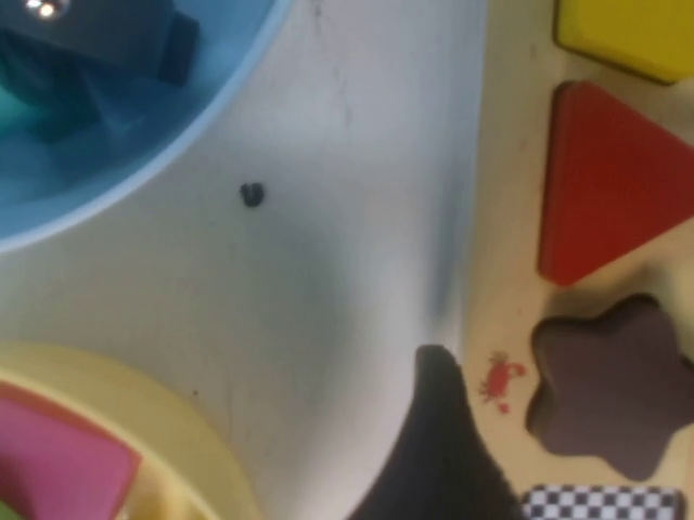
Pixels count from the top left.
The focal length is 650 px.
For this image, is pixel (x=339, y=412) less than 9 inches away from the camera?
Yes.

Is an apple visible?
No.

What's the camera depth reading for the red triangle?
4.7 inches.

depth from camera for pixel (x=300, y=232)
5.3 inches.

